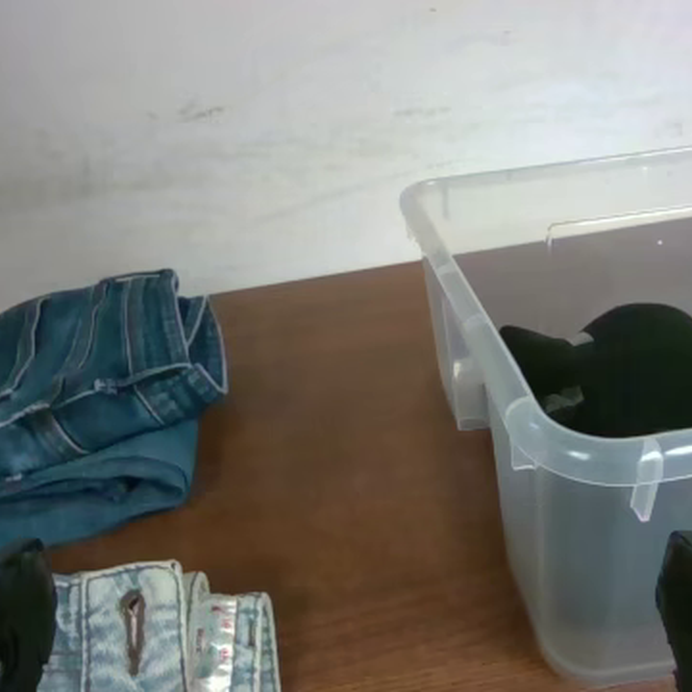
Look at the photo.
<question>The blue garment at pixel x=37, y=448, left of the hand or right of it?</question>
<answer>left</answer>
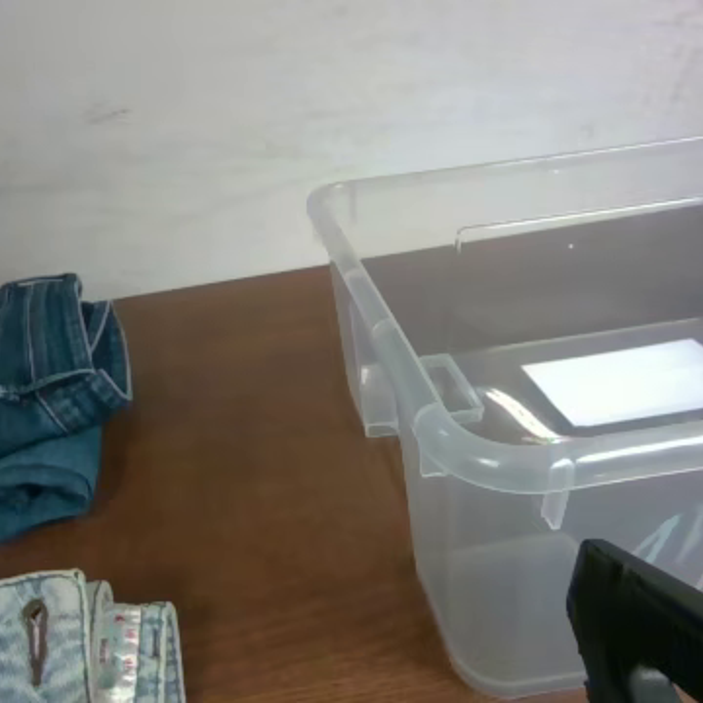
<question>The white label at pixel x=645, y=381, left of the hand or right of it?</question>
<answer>right</answer>
